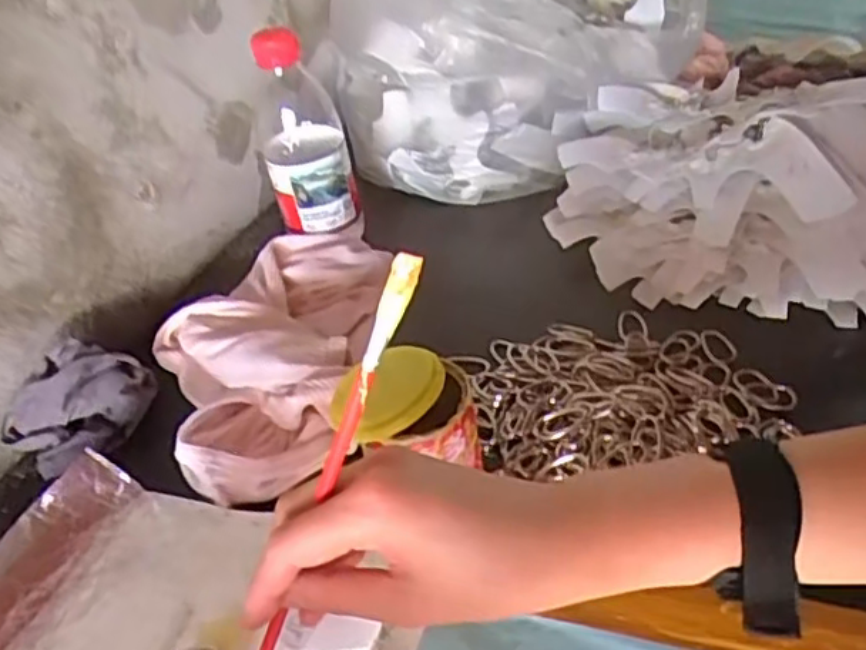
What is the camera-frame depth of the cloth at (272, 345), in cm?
56.7
